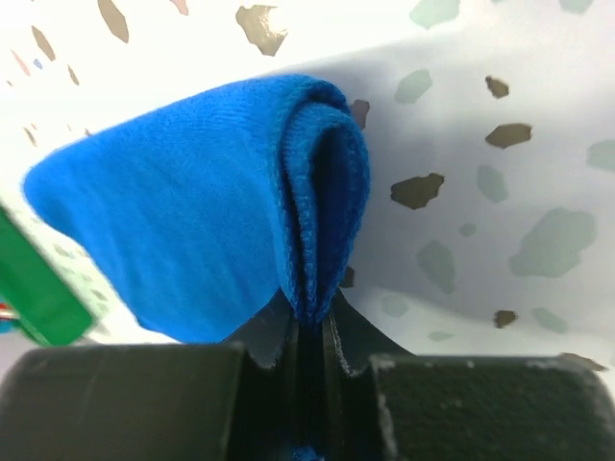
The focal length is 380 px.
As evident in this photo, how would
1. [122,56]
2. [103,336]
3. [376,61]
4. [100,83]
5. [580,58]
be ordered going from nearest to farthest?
1. [580,58]
2. [376,61]
3. [122,56]
4. [100,83]
5. [103,336]

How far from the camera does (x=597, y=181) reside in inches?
3.49

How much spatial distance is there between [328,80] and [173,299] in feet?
0.639

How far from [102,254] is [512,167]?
277 mm

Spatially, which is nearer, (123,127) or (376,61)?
(376,61)

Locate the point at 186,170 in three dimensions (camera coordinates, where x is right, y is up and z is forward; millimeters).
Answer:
(-54, 28, 160)

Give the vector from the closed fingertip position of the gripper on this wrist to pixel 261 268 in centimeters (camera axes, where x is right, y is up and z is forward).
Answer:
(-2.2, 0.4, 2.1)

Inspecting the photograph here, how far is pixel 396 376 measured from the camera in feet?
0.106

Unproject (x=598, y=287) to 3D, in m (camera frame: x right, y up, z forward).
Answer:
(0.078, -0.014, 0.103)

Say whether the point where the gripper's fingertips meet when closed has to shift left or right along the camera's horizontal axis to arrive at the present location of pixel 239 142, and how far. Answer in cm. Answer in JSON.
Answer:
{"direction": "left", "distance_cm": 2.4}

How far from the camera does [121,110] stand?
0.608 feet

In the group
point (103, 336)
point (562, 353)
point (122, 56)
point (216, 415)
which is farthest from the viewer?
point (103, 336)

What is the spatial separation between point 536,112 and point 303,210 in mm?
65

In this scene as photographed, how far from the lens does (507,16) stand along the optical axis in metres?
0.080

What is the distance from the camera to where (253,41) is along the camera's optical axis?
0.120m

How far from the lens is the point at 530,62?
0.271 ft

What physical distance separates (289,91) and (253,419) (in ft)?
0.300

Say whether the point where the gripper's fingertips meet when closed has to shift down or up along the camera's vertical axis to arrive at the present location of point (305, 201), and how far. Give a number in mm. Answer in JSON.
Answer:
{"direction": "up", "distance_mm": 28}

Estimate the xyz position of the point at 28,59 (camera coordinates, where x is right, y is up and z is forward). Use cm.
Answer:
(-16.0, 9.9, 20.8)

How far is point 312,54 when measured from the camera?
11.1cm

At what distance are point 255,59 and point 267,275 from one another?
8.8cm

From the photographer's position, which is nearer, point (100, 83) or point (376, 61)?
point (376, 61)

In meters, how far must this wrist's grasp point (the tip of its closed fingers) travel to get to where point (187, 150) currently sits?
0.072

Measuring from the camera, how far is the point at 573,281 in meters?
0.106

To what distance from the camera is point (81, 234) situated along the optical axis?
0.278 m

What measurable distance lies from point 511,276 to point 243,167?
9.6cm
